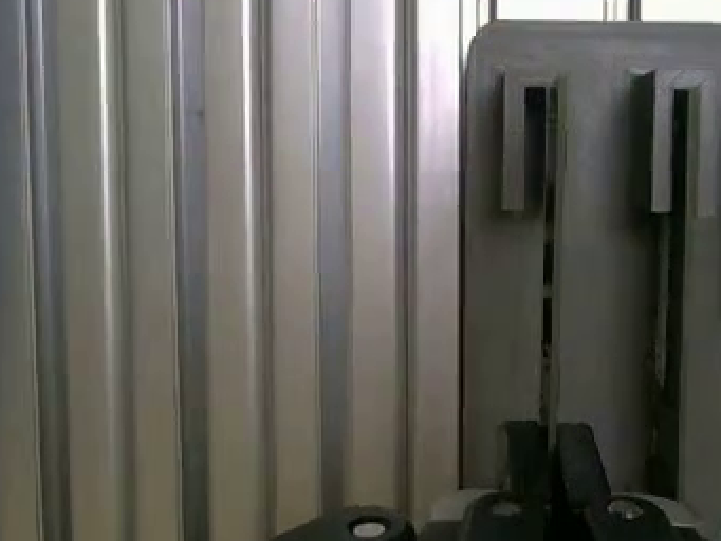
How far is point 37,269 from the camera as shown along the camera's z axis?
248mm

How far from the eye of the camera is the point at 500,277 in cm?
22.6

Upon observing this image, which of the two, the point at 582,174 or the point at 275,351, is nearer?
the point at 582,174

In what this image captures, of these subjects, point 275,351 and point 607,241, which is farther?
point 275,351

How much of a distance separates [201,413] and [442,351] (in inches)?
2.79

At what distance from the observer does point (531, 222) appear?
22.1cm

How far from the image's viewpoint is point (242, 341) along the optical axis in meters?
0.242

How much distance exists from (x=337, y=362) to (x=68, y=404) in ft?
0.252

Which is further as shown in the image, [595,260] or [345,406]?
[345,406]

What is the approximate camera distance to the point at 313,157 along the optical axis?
0.766 feet

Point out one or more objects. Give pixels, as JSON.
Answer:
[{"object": "thin dark strip", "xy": [546, 311]}]

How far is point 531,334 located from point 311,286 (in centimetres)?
6.3

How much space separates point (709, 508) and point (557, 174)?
0.103 metres

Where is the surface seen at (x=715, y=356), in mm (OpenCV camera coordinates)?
(96, 24, 217)

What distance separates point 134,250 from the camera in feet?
0.797

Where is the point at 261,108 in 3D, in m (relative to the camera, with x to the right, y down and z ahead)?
(-0.027, -0.045, 0.235)

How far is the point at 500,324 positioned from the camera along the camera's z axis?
8.98 inches

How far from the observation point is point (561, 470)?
0.132 meters
